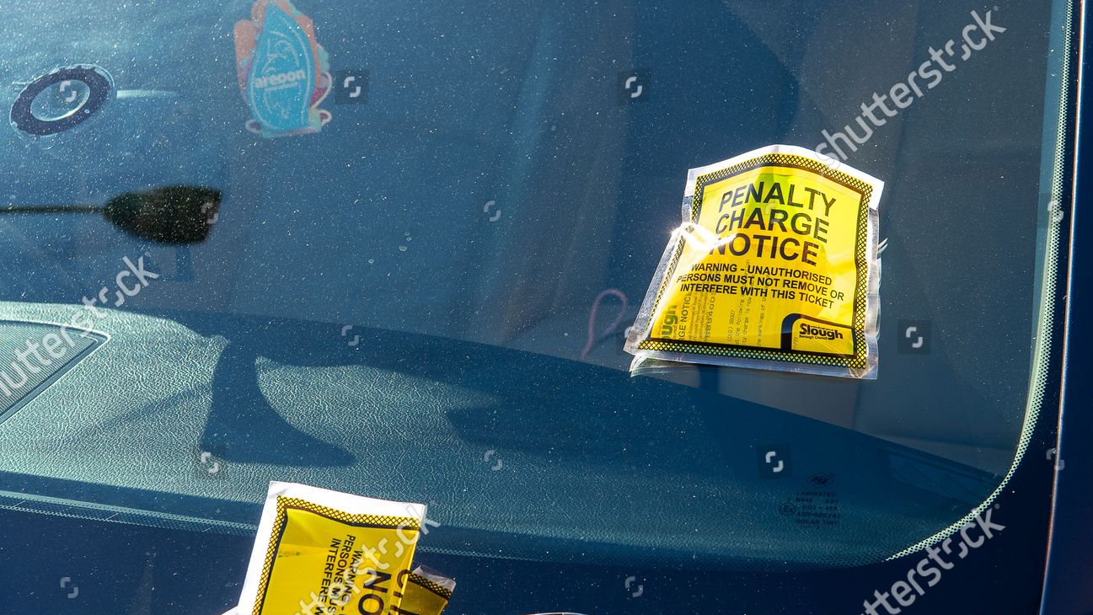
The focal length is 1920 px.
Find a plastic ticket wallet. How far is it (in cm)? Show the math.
Position in the image: (768, 269)
Endpoints: (634, 354), (880, 195)
Size in pixels = sqrt((880 - 634)^2 + (354 - 195)^2) = 293 px
True size ≈ 19.1 cm
Distance from the camera = focal length * true size / size in pixels = 1920 * 19.1 / 293 = 125.2 cm
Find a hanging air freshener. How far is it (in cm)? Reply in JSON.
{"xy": [281, 64], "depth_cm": 142.9}
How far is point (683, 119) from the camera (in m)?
1.343
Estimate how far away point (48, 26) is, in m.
1.483
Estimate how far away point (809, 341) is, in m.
1.227
